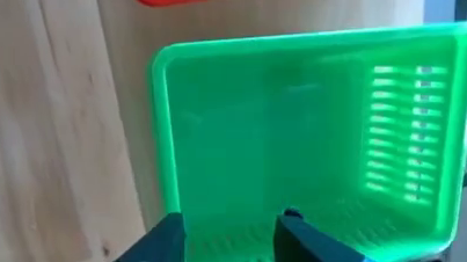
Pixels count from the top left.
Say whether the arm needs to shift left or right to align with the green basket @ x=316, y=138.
Right, I think.
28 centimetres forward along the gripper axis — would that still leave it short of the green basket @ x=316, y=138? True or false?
False
